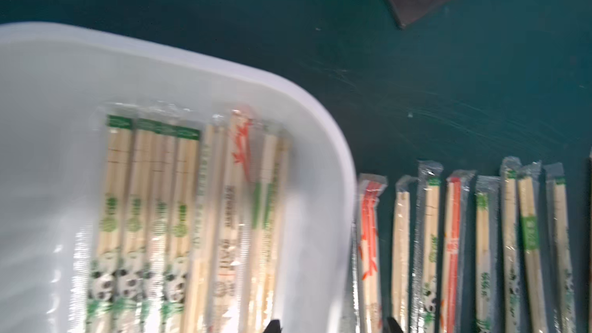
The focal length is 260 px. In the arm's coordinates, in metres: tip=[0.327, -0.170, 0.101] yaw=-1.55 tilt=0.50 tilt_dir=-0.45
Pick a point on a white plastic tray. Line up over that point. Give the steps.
White plastic tray: pixel (24, 258)
Going straight down, the gripper lands at: (304, 242)
Error right in the image ≈ -0.153 m
Error up in the image ≈ 0.002 m
Image right, in the arm's axes = (cos(yaw), sin(yaw)) = (cos(-1.55), sin(-1.55)) = (0.021, -1.000)
Image up, in the arm's axes = (-sin(yaw), cos(yaw)) = (1.000, 0.021)
Move = error right · image right + error up · image up = -0.153 · (0.021, -1.000) + 0.002 · (1.000, 0.021) = (-0.001, 0.153) m
New position = tip + move = (0.327, -0.170) + (-0.001, 0.153) = (0.326, -0.017) m
Length of the move = √((-0.001)² + 0.153²) = 0.153 m
Lined up before the move (within 0.02 m)? 0.153 ≥ 0.02, so no
